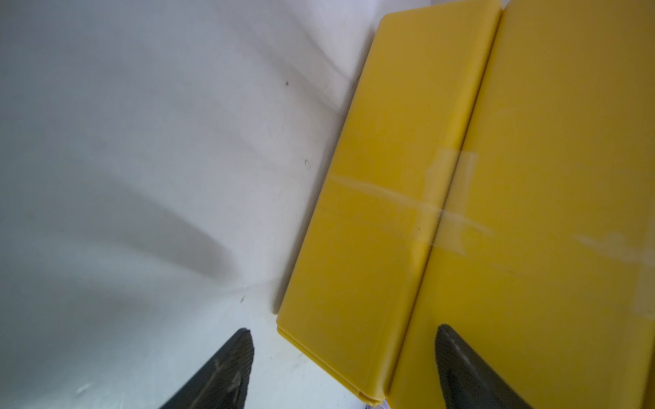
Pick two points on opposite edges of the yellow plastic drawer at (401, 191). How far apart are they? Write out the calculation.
True size ≈ 6.8 cm
Edges: (328, 170), (442, 204)
Size in the image = √((442 − 328)² + (204 − 170)²) = 119 px
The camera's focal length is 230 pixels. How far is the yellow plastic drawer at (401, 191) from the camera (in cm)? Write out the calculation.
Depth = focal length × true size / size in the image = 230 × 6.8 / 119 = 13.1 cm
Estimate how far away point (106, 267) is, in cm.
7.2
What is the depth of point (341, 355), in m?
0.115
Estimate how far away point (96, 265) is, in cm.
7.0
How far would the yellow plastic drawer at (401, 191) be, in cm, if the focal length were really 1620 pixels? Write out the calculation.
Depth = focal length × true size / size in the image = 1620 × 6.8 / 119 = 92.6 cm
